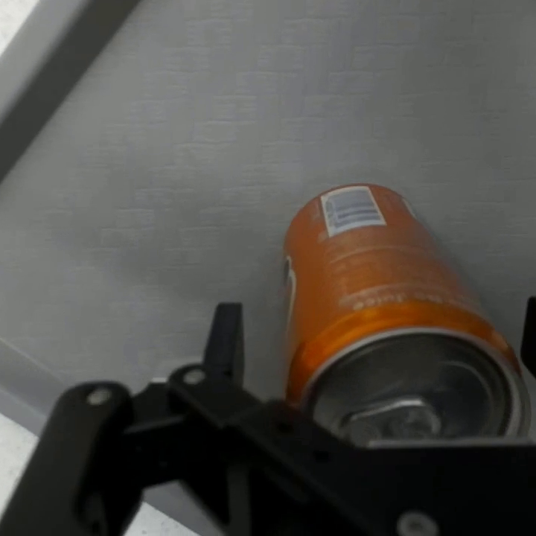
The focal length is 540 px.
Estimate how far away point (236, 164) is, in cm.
20.4
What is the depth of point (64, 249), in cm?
21.8
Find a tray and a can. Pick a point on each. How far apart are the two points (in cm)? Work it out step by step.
Tray: pixel (144, 144), depth ≈ 20.0 cm
Can: pixel (405, 367), depth ≈ 13.1 cm
Difference in the image plane ≈ 10.6 cm
Depth difference = 20.0 - 13.1 = 6.9 cm
Straight-line distance = √(difference in the image plane² + depth difference²) = √(10.6² + 6.9²) = 12.6 cm
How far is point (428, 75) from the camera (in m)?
0.19
